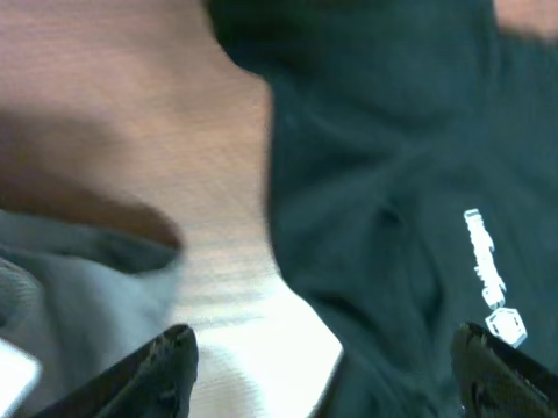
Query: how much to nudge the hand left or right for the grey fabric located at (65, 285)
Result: I'd say 4.5 inches to the left.
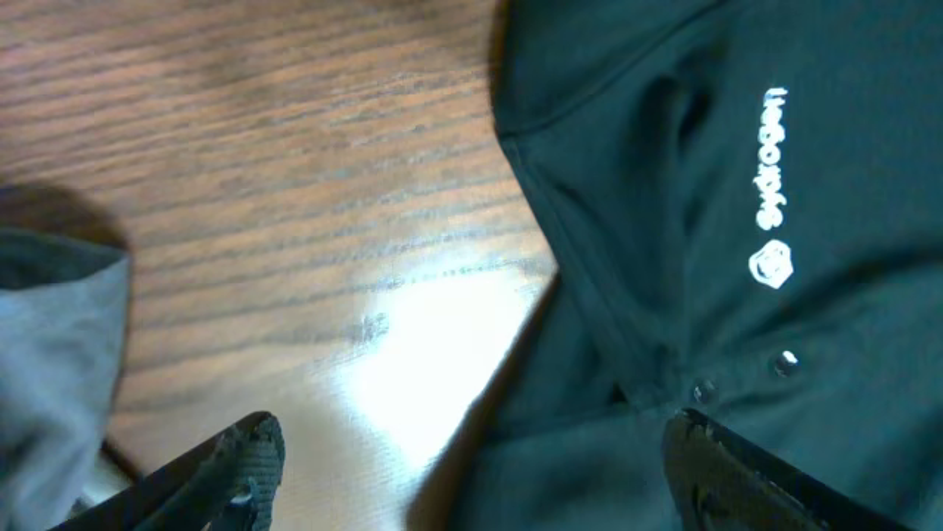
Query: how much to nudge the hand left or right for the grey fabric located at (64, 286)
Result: I'd say 5.1 inches to the left.
